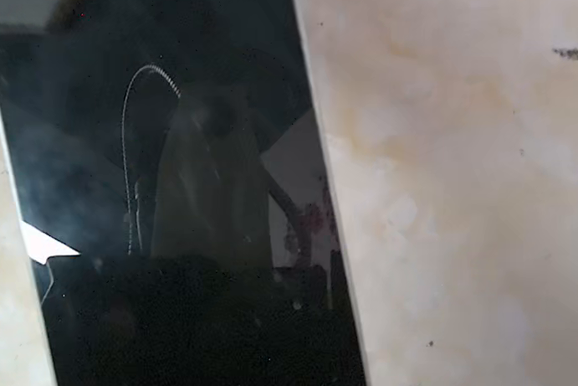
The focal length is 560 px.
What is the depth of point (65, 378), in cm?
12.6
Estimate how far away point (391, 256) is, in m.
0.27
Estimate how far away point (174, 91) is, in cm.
12.3
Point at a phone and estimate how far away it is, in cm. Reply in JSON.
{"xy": [160, 127], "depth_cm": 12.3}
